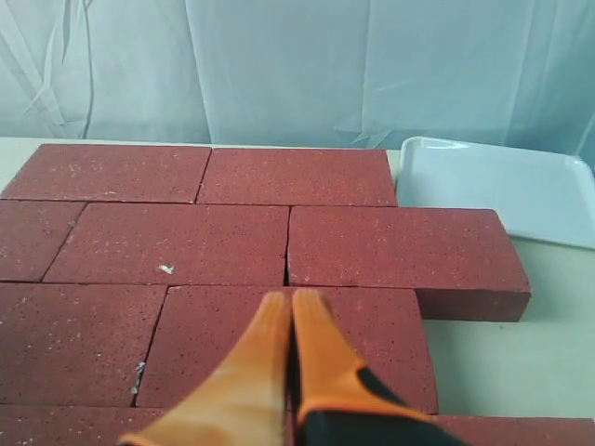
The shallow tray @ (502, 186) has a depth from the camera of 636 millimetres.
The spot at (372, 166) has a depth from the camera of 588 millimetres.
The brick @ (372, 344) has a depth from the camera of 396 millimetres.
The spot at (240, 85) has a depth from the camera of 693 millimetres.
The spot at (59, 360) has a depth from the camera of 389 millimetres.
